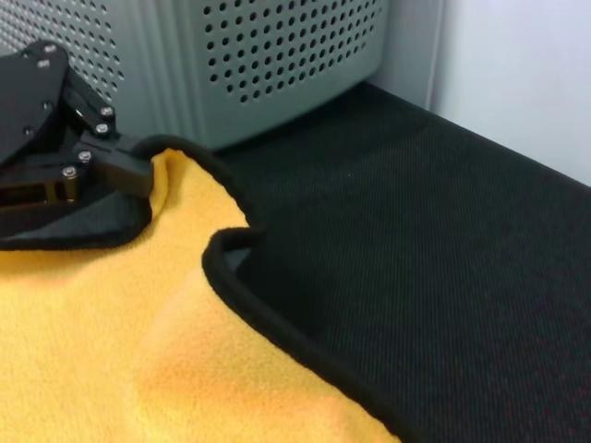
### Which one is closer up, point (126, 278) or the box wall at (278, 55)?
point (126, 278)

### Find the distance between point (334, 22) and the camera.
around 0.391 metres

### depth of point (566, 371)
around 0.241 metres

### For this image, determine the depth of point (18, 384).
around 0.221 metres

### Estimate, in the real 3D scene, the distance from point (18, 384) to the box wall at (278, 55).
around 0.253 metres

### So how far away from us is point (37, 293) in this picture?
around 0.253 metres

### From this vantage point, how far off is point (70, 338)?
around 0.236 metres

